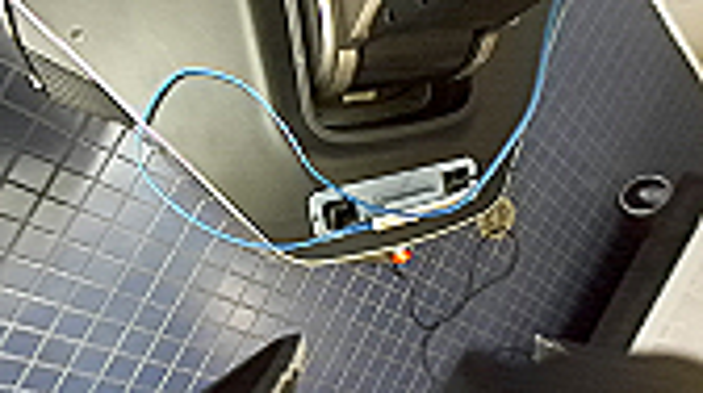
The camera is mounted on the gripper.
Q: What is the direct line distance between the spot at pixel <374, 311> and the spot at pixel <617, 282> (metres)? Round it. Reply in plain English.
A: Looks like 0.92 m.
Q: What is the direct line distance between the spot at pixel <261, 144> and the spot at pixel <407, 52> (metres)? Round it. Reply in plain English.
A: Looks like 0.16 m.
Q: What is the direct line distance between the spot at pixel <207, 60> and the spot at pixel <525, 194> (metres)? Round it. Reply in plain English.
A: Looks like 0.90 m.
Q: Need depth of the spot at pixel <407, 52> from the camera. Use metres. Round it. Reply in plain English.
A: Looks like 0.33 m.
